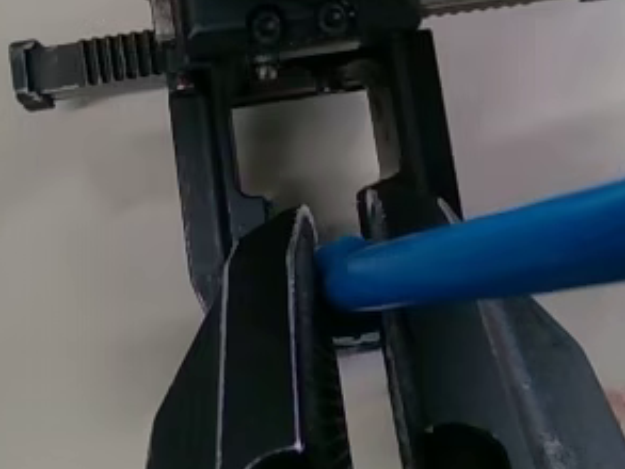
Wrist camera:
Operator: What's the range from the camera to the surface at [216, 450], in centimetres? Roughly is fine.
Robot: 7
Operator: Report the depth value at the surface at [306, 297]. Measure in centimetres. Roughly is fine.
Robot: 8
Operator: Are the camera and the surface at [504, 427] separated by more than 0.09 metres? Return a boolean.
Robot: false
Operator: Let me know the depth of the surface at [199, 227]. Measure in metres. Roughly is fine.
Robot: 0.13
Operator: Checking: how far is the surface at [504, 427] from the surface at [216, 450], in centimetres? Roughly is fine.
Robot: 2
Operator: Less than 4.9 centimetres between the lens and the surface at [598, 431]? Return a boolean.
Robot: false
